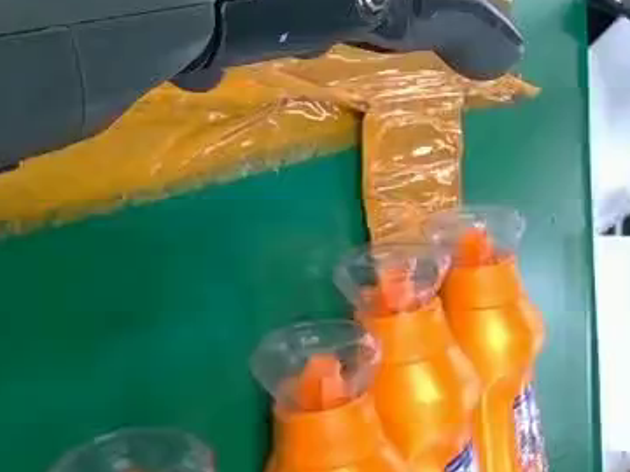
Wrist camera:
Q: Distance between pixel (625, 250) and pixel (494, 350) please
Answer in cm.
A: 43.1
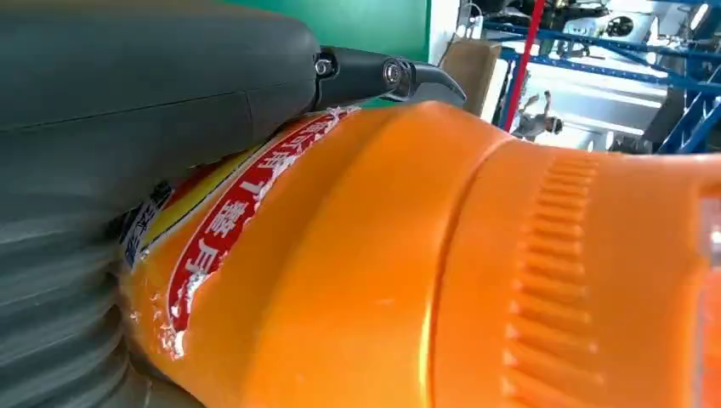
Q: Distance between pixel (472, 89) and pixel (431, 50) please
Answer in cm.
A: 17.6
